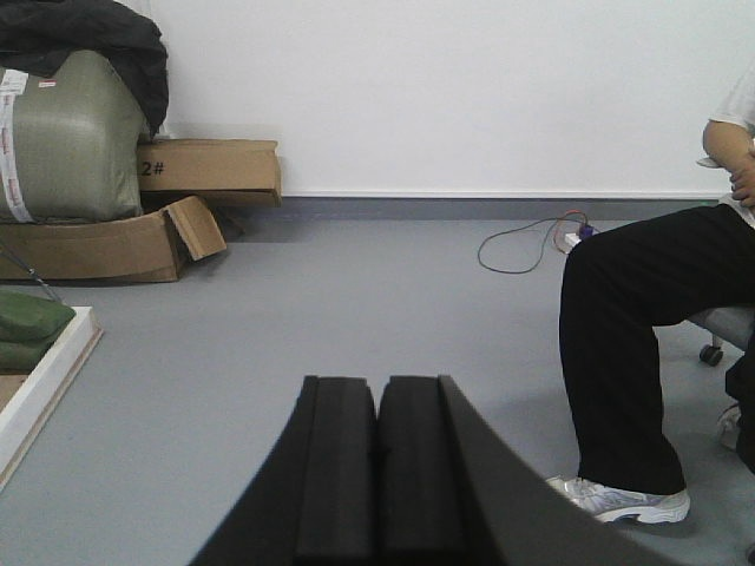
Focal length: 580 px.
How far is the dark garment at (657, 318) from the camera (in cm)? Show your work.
Real span ~ 52.5 cm
Opposite edges: (657, 218), (657, 493)
Span in the image = 493 - 218 = 275 px
Distance = focal length * real span / span in the image = 580 * 52.5 / 275 = 110.7 cm
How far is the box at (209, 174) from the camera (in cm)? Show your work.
Real span ~ 25.5 cm
Opposite edges: (209, 139), (209, 204)
Span in the image = 204 - 139 = 65 px
Distance = focal length * real span / span in the image = 580 * 25.5 / 65 = 227.5 cm
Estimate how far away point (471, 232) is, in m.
2.411
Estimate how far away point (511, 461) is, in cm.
9.1
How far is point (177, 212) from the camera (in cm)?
194.9
